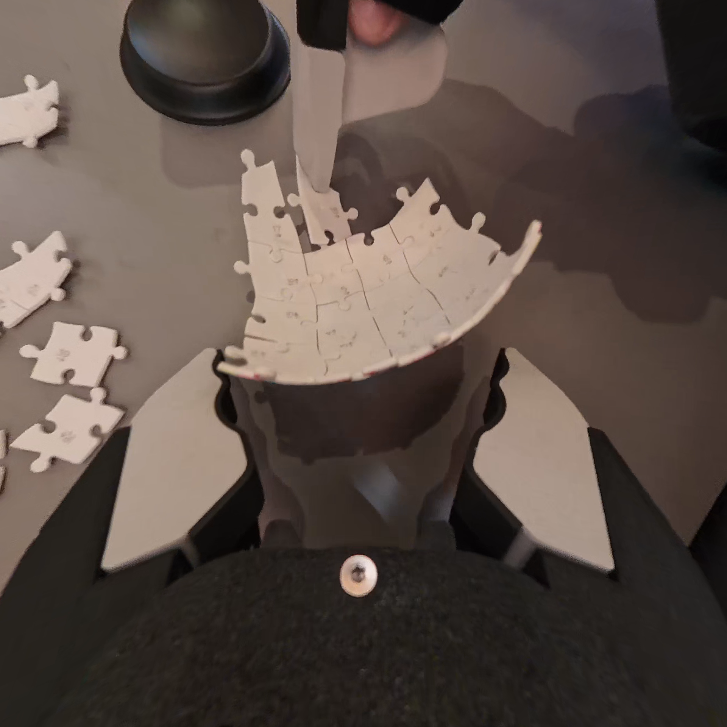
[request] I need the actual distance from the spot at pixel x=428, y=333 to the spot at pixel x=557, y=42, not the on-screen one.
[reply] Around 23.9 cm, point to point.
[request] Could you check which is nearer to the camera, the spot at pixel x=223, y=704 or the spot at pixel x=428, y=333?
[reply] The spot at pixel x=223, y=704 is closer to the camera.
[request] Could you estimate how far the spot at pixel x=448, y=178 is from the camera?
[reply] 17.1 cm.
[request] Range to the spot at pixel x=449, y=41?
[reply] Around 18.7 cm.
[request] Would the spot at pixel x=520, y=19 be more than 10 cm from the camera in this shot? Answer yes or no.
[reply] yes
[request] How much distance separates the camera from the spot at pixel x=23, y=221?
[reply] I'd say 14.6 cm.
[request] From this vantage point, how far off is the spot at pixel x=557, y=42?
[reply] The camera is 19.4 cm from the spot at pixel x=557, y=42.
